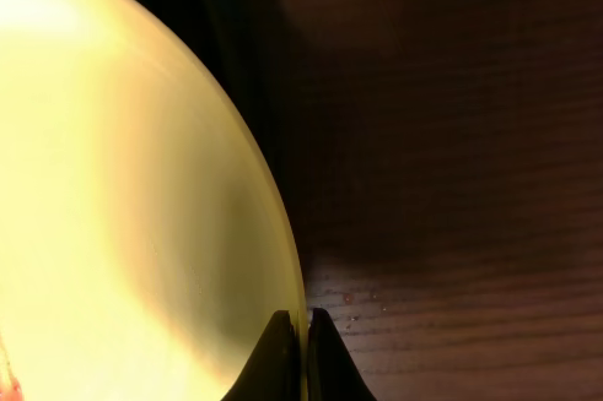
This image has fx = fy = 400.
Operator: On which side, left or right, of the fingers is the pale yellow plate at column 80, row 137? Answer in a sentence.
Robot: It's left for the pale yellow plate at column 80, row 137.
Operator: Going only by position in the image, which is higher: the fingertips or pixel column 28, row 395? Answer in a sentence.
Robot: The fingertips are higher in the image.
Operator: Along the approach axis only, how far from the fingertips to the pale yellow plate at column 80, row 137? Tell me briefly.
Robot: Looks like 3.2 centimeters.
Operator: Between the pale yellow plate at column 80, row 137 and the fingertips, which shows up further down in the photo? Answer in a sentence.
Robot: In the photo, the fingertips appear further down.
